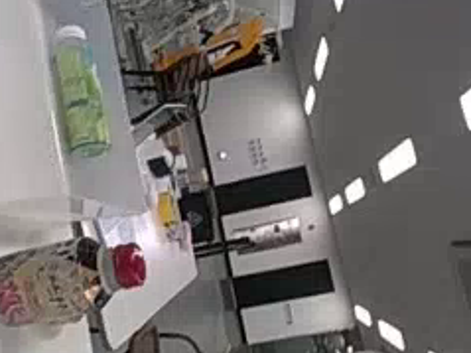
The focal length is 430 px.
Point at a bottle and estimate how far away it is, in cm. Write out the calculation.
Location: (48, 282)
Endpoints: (56, 243), (74, 322)
Apparent span = √((74 − 56)² + (322 − 243)²) = 81 px
True span ≈ 6.8 cm
Depth = focal length × true span / apparent span = 430 × 6.8 / 81 = 36.1 cm
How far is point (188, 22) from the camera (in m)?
4.510
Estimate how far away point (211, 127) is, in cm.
834.9
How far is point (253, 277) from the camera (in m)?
8.514
